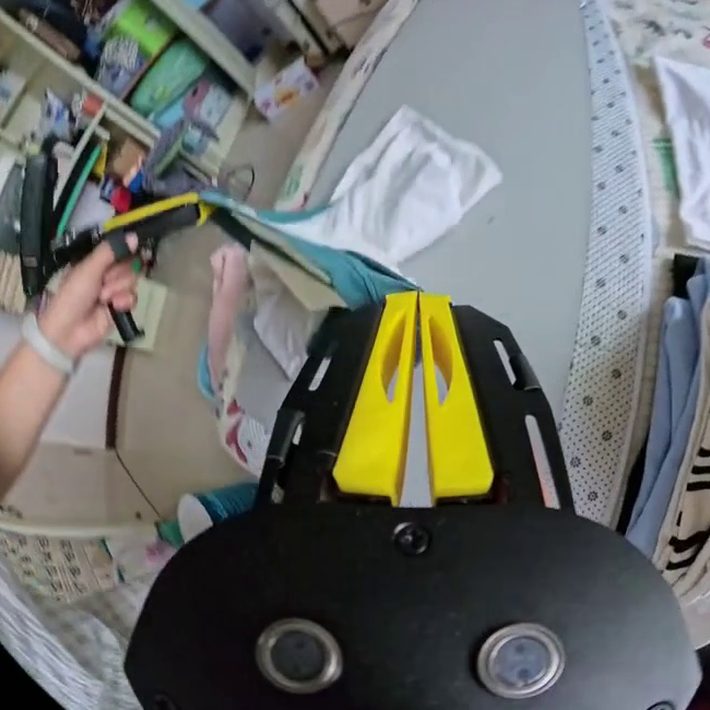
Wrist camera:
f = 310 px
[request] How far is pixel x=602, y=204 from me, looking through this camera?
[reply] Roughly 27.5 cm.
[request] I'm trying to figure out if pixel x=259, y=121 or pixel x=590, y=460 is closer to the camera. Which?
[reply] Pixel x=590, y=460.
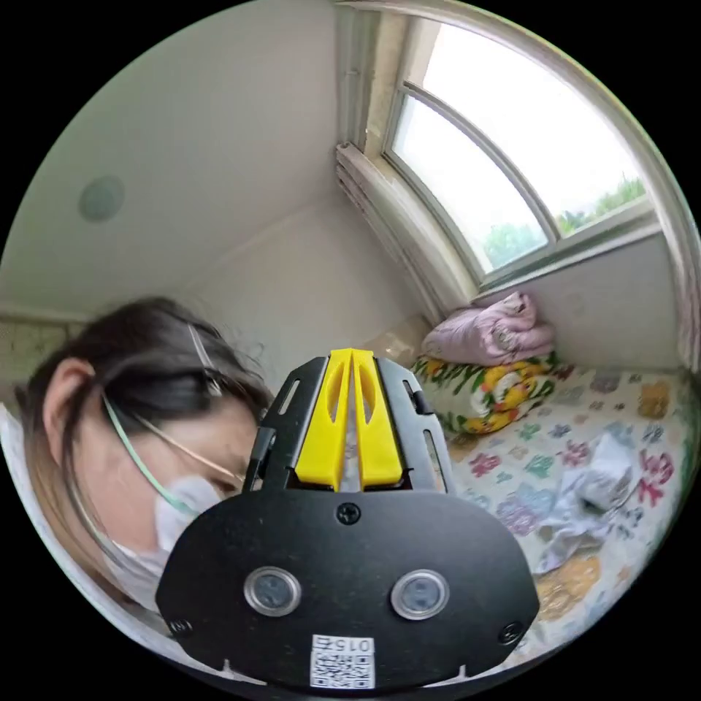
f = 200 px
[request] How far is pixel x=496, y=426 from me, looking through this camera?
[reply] Roughly 86.7 cm.
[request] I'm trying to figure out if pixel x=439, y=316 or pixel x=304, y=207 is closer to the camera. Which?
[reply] Pixel x=439, y=316.
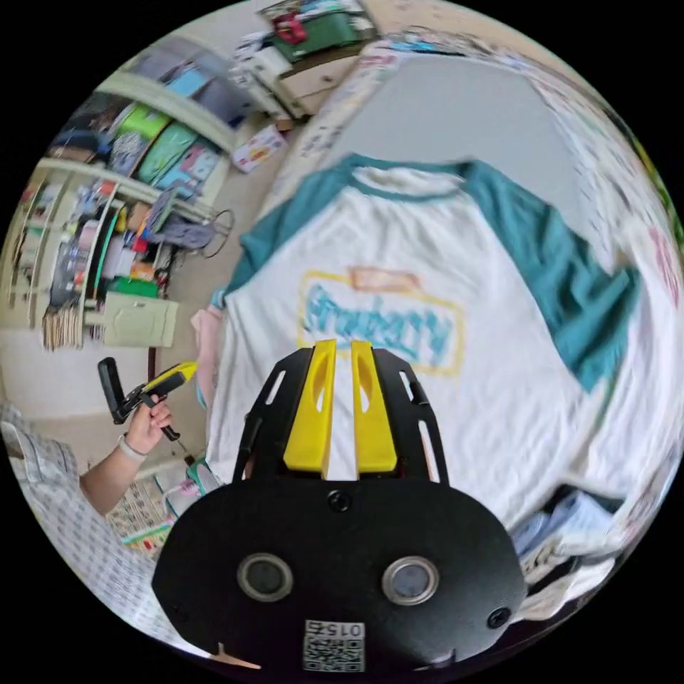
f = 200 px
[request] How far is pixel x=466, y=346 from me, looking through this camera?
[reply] Roughly 20.2 cm.
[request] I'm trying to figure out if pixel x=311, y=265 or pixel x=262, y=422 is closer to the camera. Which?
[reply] Pixel x=262, y=422.
